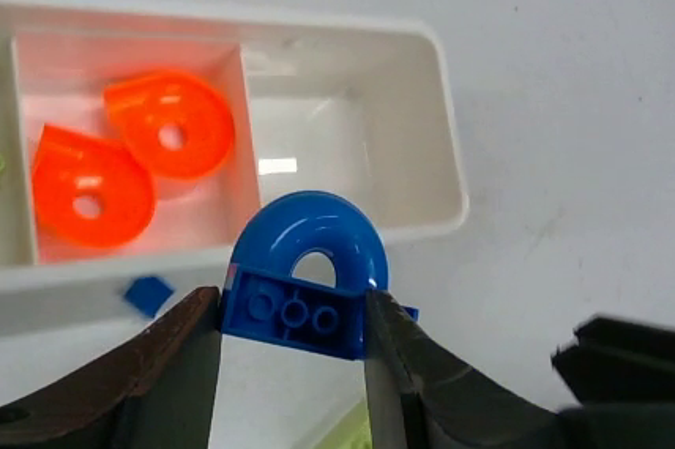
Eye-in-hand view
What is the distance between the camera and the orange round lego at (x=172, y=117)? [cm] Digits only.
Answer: 25.8
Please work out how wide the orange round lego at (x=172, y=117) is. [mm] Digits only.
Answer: 46
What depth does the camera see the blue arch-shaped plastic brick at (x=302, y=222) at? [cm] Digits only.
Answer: 15.9
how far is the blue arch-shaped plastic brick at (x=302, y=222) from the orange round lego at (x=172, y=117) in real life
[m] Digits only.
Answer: 0.125
